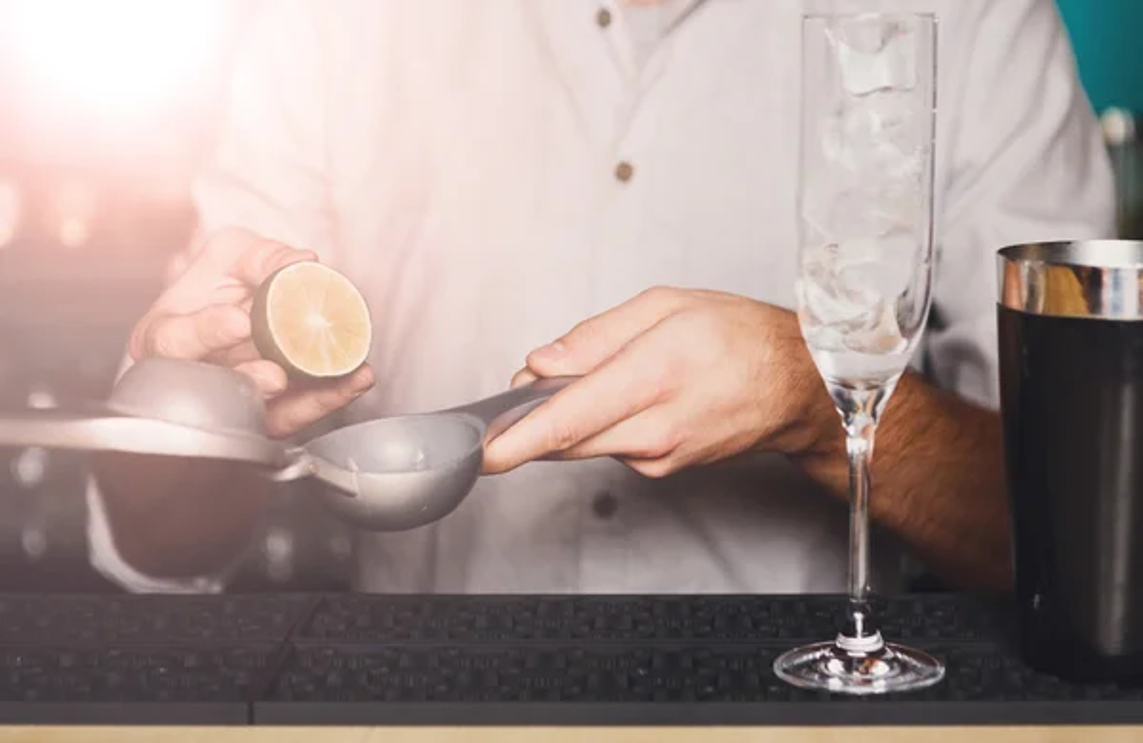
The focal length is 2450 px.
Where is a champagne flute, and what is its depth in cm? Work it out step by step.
Pixel: (865, 277)
Edge pixels: (860, 694), (871, 14)
Span in the image = sqrt((871 - 860)^2 + (694 - 14)^2) = 680 px
Actual span ≈ 22.2 cm
Distance = focal length * actual span / span in the image = 2450 * 22.2 / 680 = 80.0 cm
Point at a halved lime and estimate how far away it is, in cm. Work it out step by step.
Pixel: (311, 322)
Edge pixels: (260, 286), (366, 357)
Span in the image = sqrt((366 - 260)^2 + (357 - 286)^2) = 128 px
Actual span ≈ 4.9 cm
Distance = focal length * actual span / span in the image = 2450 * 4.9 / 128 = 93.8 cm
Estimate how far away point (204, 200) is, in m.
0.930
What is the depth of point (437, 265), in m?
0.930
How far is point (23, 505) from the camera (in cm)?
94.6
